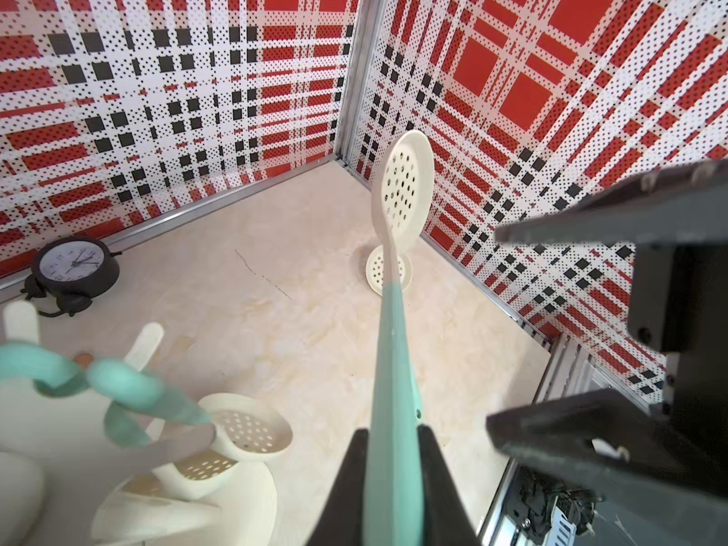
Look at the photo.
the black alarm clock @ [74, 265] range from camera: 0.493 meters
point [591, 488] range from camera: 0.098 meters
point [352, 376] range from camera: 0.531 meters
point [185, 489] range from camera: 0.256 meters
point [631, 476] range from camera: 0.093 meters
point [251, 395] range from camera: 0.481 meters
